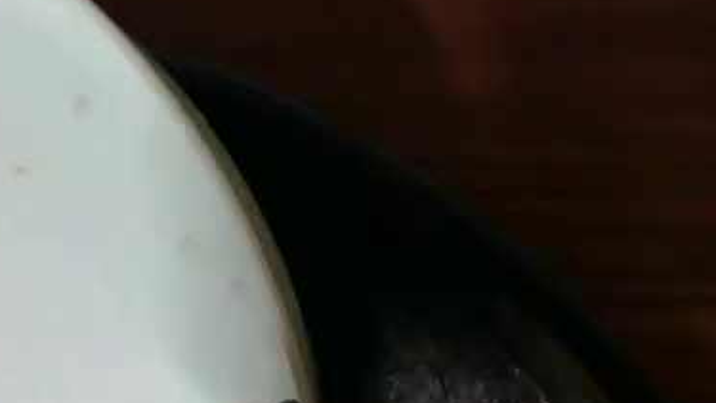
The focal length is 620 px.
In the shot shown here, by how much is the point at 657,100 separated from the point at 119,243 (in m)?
0.103

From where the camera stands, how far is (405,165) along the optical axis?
0.126 metres

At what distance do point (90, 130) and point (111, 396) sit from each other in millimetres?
52

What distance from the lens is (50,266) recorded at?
11.8cm

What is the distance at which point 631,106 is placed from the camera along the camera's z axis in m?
0.120

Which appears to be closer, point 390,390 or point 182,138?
point 182,138

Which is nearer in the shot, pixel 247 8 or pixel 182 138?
pixel 182 138

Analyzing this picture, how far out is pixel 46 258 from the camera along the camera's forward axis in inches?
4.63

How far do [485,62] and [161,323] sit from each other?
0.080 metres

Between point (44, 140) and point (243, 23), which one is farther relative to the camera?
point (243, 23)

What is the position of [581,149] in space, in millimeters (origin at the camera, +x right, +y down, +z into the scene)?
(42, -10, 122)

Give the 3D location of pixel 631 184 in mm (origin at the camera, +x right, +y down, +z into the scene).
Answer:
(50, -3, 120)

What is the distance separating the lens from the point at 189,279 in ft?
0.355

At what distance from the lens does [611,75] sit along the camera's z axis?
0.396 ft

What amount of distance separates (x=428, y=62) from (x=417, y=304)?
48 millimetres

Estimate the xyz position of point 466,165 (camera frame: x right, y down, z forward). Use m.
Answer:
(0.021, -0.007, 0.126)

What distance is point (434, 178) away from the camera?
127mm

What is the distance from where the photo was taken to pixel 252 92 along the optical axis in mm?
130

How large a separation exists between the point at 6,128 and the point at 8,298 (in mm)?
35

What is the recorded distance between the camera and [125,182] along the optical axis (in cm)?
11.0
